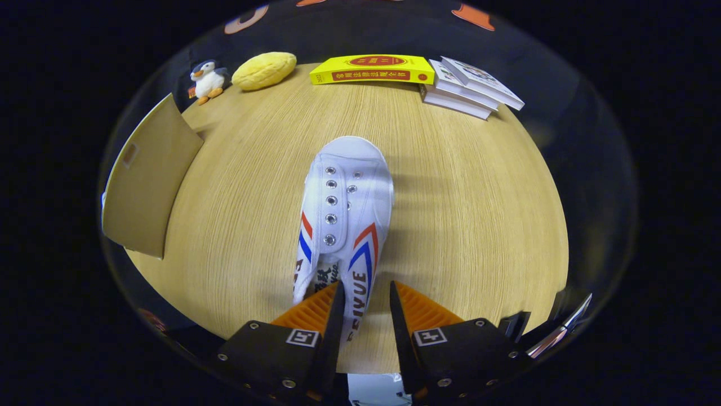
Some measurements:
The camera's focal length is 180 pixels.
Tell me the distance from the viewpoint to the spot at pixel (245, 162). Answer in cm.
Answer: That's 21.4 cm.
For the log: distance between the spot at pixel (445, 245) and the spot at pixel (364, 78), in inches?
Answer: The distance is about 14.1 in.
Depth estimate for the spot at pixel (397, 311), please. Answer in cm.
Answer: It's about 10.4 cm away.
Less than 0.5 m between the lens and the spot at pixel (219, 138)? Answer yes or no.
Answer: Yes
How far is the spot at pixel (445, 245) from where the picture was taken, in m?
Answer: That's 0.185 m.
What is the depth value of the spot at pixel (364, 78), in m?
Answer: Close to 0.270 m.
